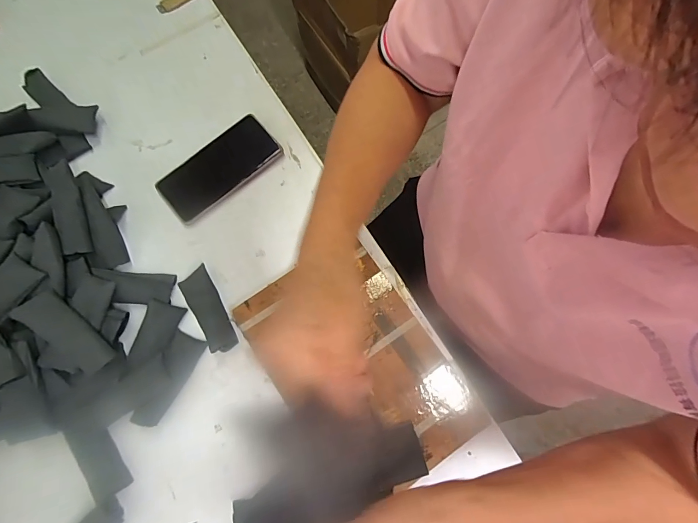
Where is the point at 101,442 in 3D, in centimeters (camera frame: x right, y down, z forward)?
(-27.8, 20.4, 41.2)

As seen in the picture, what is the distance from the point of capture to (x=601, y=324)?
0.24 metres

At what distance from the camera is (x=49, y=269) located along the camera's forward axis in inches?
15.94

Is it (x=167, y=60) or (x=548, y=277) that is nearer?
(x=548, y=277)

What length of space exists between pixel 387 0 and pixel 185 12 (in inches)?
40.87

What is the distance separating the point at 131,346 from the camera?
44.1 centimetres

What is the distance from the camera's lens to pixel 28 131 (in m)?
0.47

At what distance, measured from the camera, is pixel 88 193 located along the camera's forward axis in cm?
44.7

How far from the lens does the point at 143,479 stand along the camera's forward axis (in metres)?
0.41

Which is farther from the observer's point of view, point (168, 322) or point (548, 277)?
point (168, 322)

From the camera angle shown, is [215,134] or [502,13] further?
[215,134]

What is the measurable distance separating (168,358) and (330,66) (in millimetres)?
1038

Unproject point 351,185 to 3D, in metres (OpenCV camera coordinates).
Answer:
(0.002, -0.055, 0.265)

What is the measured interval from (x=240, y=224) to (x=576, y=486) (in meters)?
0.43

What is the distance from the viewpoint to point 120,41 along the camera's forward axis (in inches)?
21.59

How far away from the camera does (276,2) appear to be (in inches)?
59.31

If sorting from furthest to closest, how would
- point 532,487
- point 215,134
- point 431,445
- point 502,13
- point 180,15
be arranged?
point 180,15
point 215,134
point 431,445
point 532,487
point 502,13

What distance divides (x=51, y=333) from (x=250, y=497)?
274 millimetres

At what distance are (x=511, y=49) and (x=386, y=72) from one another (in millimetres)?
114

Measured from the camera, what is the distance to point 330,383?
0.614 ft

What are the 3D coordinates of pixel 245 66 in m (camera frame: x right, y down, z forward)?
(-0.152, -0.287, 0.538)

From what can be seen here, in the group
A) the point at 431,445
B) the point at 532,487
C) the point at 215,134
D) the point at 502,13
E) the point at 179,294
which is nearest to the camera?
the point at 502,13

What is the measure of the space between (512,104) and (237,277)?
1.165 ft
